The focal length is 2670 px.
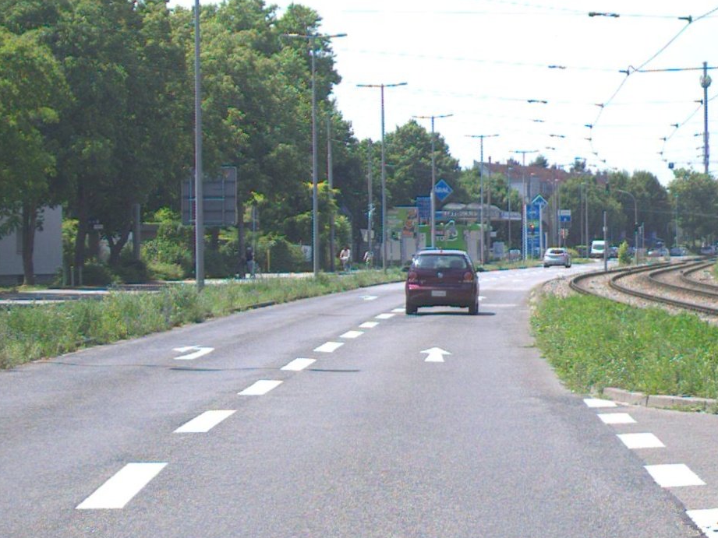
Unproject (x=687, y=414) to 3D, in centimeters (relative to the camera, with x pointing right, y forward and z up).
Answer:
(292, 2371, -129)

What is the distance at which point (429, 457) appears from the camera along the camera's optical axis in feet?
62.7

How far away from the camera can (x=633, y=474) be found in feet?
56.8

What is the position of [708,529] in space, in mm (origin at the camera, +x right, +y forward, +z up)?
(1803, 13760, -1338)

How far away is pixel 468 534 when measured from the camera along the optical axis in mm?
13795

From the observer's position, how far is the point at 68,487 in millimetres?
17210

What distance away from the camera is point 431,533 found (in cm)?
1387

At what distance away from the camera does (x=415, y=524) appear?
1441 centimetres

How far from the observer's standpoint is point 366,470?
18076mm

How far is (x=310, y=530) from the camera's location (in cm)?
1420

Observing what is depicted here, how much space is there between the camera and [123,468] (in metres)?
18.5

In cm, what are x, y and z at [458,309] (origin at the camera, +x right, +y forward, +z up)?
(222, 5967, -90)
